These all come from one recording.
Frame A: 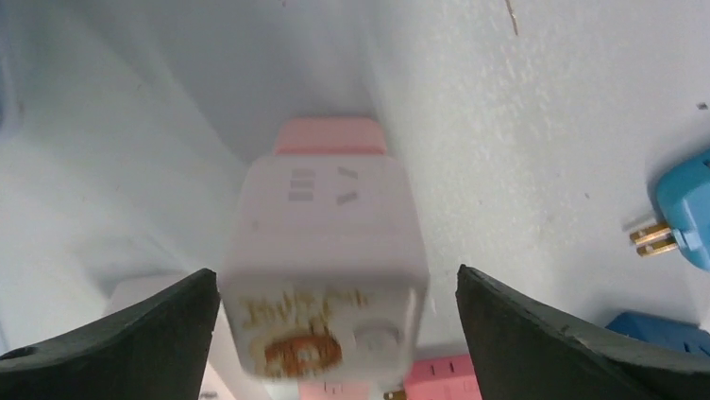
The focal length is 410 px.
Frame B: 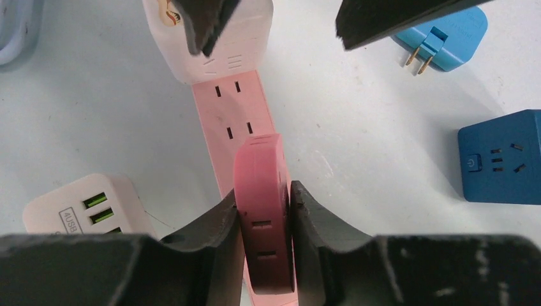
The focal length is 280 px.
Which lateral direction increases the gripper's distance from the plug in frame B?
Left.
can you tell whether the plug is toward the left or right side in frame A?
Right.
